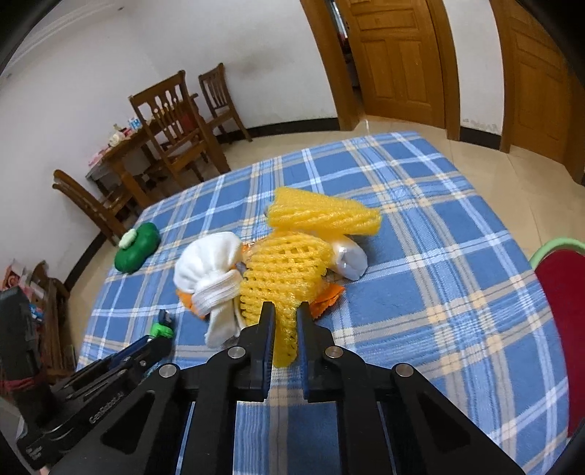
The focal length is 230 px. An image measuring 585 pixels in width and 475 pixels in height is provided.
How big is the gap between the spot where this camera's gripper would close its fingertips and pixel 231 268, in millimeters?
51

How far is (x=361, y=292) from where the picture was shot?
16.0 centimetres

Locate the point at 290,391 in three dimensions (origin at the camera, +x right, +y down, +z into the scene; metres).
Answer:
(0.002, 0.094, 0.130)

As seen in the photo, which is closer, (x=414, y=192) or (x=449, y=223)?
(x=449, y=223)

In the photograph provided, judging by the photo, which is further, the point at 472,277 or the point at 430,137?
the point at 430,137

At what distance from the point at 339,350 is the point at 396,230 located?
0.14m

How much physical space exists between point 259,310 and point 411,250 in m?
0.13

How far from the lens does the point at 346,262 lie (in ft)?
0.49

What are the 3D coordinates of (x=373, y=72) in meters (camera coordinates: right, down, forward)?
(0.738, -1.528, 1.389)

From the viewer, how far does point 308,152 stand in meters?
0.34

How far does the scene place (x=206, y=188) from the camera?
14.62 inches

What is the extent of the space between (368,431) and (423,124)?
6.916 ft

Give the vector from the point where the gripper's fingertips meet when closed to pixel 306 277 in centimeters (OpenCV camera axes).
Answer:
(1.0, -2.0, 0.2)

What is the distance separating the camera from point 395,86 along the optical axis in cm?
135.7

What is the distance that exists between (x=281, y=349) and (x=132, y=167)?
285.3 centimetres

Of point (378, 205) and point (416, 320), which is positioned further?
point (378, 205)

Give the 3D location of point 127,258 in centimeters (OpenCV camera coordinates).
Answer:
(-23.4, 1.2, 27.1)

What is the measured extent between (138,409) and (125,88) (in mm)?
3124

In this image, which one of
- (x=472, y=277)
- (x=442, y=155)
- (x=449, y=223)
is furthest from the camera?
(x=442, y=155)

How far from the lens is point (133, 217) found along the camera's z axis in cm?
197.3

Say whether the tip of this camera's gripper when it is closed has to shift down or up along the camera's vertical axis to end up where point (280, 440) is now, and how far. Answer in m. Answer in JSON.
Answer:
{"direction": "down", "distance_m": 0.085}

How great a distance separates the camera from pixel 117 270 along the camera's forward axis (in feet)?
0.95

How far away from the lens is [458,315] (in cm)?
11.9

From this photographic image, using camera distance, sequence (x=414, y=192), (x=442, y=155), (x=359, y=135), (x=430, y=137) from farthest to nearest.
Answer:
(x=359, y=135)
(x=430, y=137)
(x=442, y=155)
(x=414, y=192)

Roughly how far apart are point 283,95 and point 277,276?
2046 mm

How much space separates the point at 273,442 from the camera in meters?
0.11

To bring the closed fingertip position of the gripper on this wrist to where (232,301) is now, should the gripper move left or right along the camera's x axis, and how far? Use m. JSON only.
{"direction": "left", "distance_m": 0.038}
